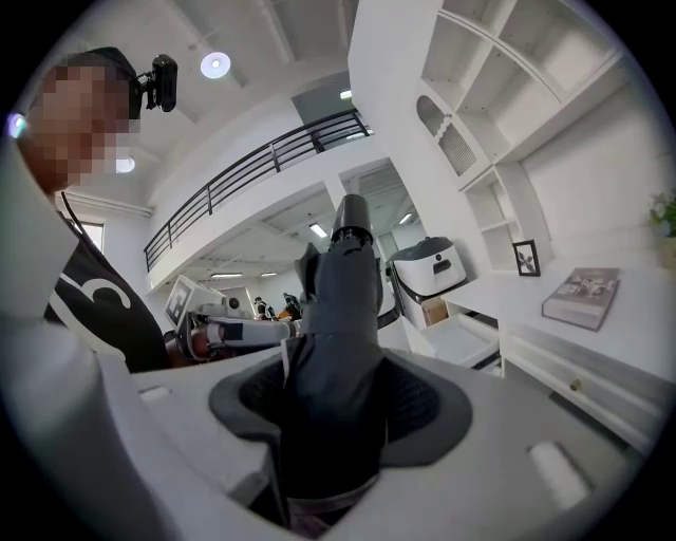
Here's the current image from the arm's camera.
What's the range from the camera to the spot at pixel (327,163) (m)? 2.06 metres
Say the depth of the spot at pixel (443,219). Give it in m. 1.43 metres
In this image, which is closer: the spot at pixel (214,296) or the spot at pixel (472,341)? the spot at pixel (214,296)
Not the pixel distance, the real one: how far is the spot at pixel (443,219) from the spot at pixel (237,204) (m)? 2.91 metres
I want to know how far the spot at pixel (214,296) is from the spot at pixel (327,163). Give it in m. 2.45 metres
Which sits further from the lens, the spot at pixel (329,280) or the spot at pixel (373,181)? the spot at pixel (373,181)
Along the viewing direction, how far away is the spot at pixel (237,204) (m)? 2.25 metres
